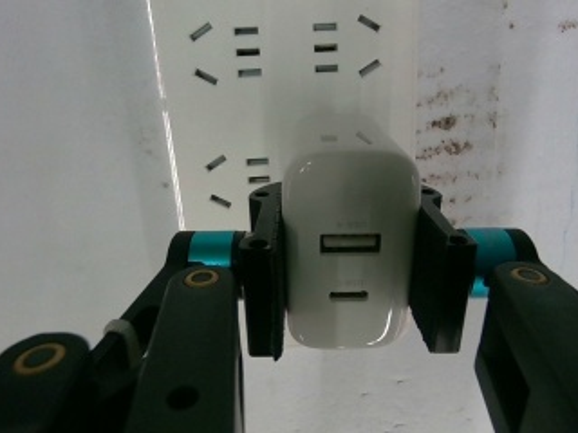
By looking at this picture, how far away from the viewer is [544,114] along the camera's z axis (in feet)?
0.530

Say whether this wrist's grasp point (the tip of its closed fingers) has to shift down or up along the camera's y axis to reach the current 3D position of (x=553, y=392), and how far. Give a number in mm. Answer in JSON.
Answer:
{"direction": "down", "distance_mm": 17}

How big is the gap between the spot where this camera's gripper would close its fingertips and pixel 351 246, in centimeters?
2.0

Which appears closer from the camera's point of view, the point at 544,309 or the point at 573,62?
the point at 544,309

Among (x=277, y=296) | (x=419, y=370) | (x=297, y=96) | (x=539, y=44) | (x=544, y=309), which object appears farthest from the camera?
(x=419, y=370)

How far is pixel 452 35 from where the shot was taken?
0.152 m

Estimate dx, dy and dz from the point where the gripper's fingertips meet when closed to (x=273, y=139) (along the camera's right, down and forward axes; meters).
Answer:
(-0.018, -0.033, 0.023)

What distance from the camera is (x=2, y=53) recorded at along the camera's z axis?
15.1 cm

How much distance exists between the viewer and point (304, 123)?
5.26 inches

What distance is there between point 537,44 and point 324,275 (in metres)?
0.137

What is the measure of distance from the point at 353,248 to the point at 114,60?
122 millimetres

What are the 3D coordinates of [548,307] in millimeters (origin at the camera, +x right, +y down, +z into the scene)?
(43, 15, 63)

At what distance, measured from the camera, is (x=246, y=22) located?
123 mm

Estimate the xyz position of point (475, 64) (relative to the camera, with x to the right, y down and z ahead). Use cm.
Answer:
(7.6, -6.2, 15.5)

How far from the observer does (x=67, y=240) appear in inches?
6.88

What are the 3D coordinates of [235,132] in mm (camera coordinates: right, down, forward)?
(-18, -29, 135)

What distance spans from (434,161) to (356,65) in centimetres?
6.2

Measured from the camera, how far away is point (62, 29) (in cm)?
14.8

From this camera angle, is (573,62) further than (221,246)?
Yes

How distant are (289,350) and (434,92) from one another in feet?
0.444

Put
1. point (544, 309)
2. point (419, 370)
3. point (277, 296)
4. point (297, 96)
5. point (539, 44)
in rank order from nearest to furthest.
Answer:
point (544, 309), point (277, 296), point (297, 96), point (539, 44), point (419, 370)

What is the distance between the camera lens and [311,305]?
0.098 m

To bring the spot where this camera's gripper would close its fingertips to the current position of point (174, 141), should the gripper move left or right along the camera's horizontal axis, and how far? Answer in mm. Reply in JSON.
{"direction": "left", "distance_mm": 52}

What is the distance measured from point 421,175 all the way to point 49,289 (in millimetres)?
175

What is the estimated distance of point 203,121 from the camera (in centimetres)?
13.3

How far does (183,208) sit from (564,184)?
164 millimetres

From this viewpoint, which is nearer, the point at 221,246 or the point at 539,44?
the point at 221,246
